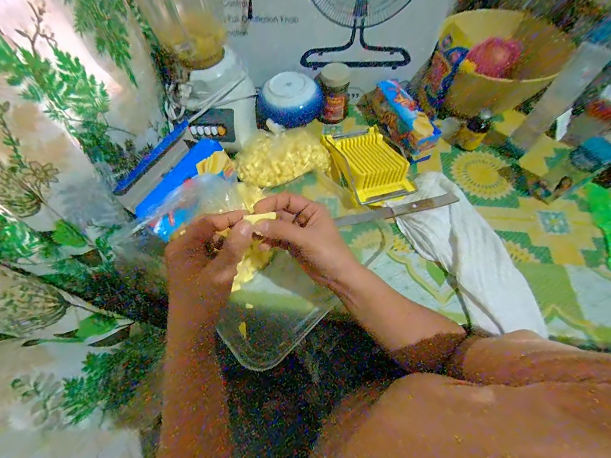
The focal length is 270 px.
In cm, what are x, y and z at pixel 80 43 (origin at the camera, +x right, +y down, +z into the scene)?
(-27.4, -22.5, 32.3)

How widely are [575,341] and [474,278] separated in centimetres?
15.6

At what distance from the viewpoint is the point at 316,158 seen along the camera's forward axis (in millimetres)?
497

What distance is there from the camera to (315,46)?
52.0cm

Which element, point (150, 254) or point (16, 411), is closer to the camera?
point (16, 411)

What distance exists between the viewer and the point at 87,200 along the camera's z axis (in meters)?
0.33

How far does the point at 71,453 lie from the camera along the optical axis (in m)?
0.35

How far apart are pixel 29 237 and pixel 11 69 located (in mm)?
146

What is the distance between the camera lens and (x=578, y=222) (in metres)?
0.46

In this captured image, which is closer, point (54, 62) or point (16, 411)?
point (16, 411)

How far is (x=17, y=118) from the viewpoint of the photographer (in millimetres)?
241

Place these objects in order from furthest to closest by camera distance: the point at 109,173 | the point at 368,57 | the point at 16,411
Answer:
the point at 368,57
the point at 109,173
the point at 16,411

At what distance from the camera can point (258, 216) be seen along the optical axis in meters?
0.28

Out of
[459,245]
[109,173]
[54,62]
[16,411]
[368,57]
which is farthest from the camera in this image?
[368,57]

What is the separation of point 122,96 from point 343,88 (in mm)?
390

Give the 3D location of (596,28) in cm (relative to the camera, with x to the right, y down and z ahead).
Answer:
(36.1, -24.9, 33.0)

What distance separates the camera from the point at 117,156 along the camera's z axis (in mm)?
395

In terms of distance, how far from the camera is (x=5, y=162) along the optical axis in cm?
25.2

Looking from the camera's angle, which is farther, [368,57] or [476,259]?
[368,57]

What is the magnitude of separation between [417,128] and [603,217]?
37.9 centimetres

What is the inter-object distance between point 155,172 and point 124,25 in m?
0.20

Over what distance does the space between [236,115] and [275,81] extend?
0.342ft

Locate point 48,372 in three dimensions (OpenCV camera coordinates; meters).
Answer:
(-0.269, 0.150, 0.278)
